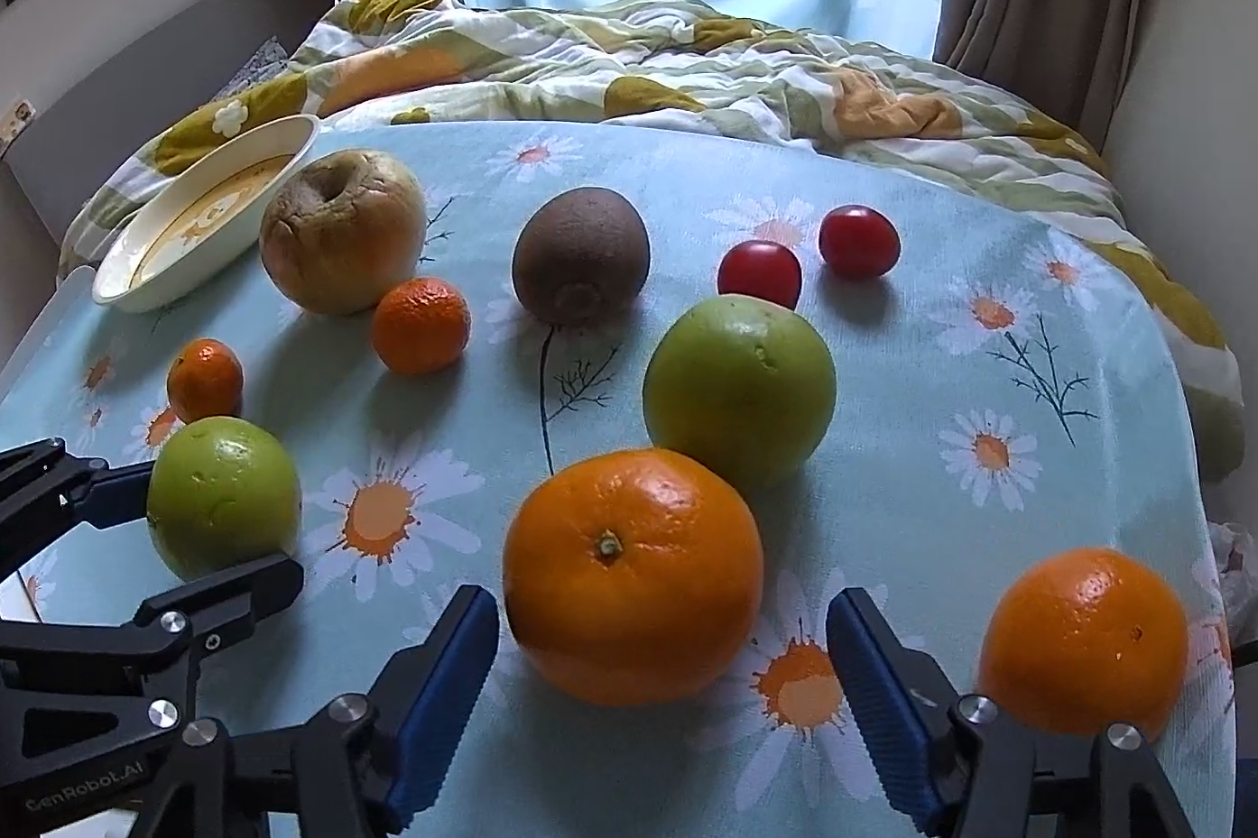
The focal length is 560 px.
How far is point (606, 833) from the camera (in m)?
0.111
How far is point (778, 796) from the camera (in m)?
0.115
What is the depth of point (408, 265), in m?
0.200
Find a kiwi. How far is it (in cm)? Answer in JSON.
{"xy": [584, 252], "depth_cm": 17.2}
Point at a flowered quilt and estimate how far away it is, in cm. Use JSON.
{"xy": [393, 56], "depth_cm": 68.3}
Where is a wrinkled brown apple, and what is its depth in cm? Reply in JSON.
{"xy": [343, 231], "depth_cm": 16.6}
